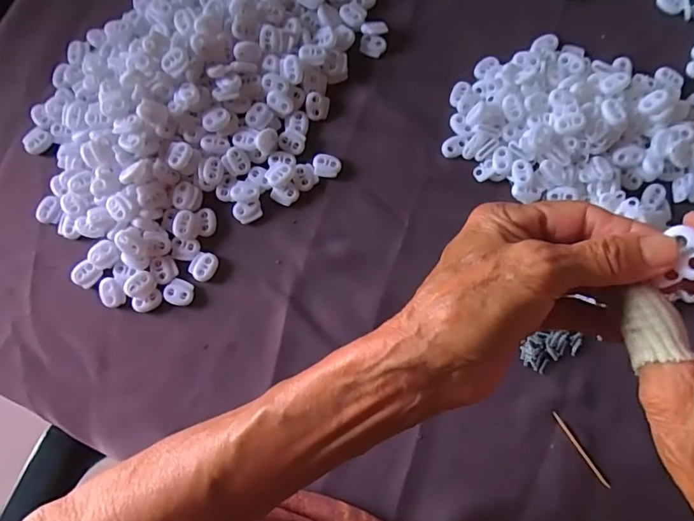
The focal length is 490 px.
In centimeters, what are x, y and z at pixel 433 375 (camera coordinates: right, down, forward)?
(3.5, 4.7, 19.9)

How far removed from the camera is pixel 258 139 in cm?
38.1

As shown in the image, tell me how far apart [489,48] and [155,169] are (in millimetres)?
287

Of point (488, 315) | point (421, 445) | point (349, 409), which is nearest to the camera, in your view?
point (488, 315)

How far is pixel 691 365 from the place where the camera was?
0.612ft

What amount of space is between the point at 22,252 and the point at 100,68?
156 mm

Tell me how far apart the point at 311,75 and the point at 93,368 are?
282 mm

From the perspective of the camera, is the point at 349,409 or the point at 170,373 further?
the point at 170,373

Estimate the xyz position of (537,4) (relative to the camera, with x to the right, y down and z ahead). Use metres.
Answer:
(0.162, -0.218, 0.416)

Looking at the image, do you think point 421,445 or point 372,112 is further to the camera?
point 372,112

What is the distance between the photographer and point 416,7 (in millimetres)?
415

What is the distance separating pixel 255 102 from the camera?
15.42 inches

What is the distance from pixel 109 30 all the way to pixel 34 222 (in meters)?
0.17

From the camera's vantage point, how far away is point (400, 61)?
409mm

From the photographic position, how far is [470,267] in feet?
0.66

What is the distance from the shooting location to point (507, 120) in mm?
384

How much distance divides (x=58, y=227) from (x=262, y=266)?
0.16m

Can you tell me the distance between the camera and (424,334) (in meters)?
0.20

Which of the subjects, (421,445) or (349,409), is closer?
(349,409)

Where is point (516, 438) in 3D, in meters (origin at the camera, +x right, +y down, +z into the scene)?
(0.121, 0.127, 0.349)

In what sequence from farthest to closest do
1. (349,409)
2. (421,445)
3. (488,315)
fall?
(421,445), (349,409), (488,315)

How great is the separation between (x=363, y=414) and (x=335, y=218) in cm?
20.1

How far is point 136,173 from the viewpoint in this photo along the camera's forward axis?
0.36m
